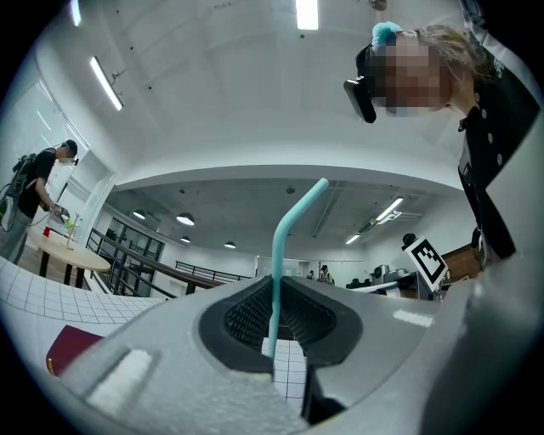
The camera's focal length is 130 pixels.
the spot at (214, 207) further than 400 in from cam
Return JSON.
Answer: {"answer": false}
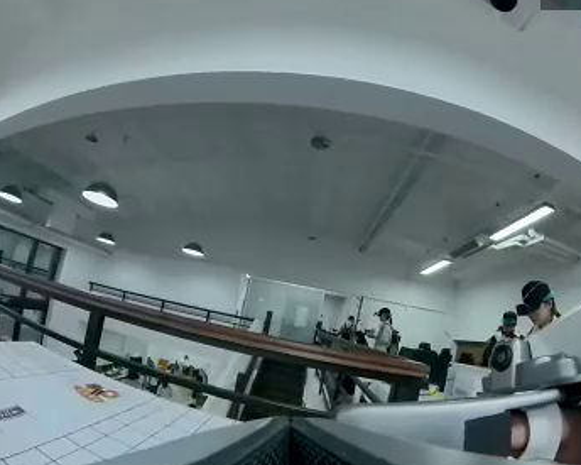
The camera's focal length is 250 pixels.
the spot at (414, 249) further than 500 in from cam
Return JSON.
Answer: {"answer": false}
